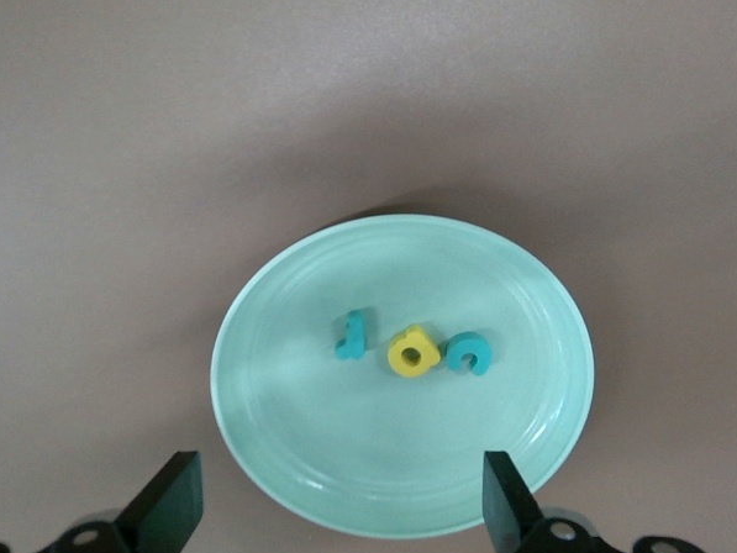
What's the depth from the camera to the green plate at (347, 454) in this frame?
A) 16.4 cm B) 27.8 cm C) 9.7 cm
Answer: B)
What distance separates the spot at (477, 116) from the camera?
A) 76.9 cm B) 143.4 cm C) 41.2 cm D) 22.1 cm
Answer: D)
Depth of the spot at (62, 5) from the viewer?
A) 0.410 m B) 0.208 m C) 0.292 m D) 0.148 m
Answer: B)
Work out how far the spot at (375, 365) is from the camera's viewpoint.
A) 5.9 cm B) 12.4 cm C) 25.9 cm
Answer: C)
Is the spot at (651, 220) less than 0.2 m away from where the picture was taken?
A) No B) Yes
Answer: A)
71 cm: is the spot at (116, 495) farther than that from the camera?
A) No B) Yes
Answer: A)
